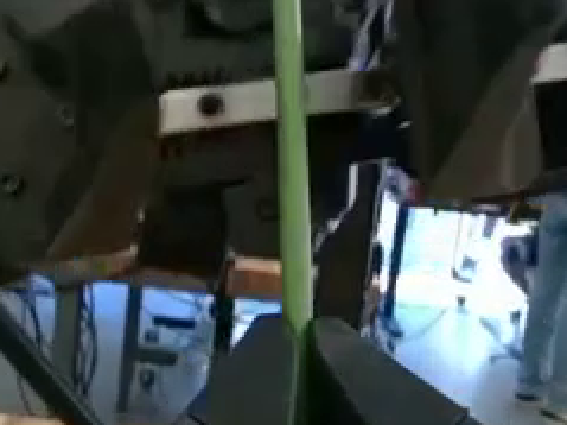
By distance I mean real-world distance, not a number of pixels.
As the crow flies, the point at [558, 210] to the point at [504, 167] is 337.3 cm.
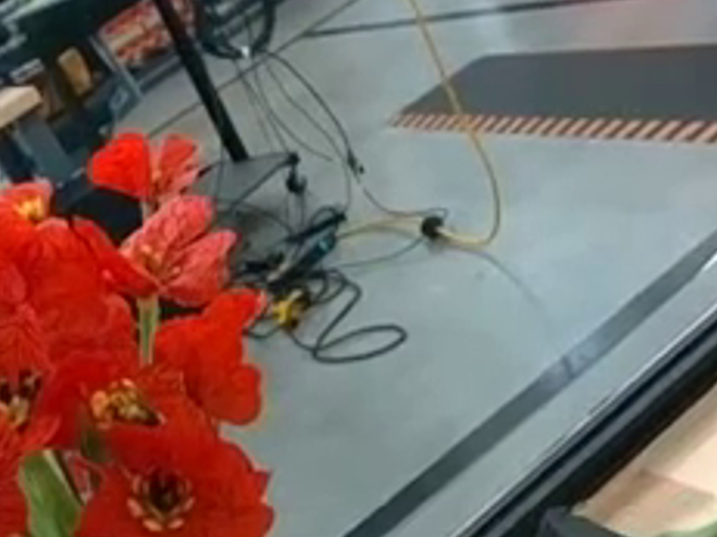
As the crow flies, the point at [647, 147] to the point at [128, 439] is 272.4 cm.
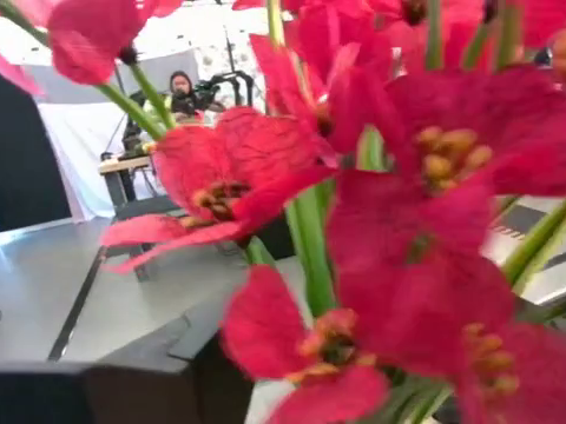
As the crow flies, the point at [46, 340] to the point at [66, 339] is 11.4 cm.
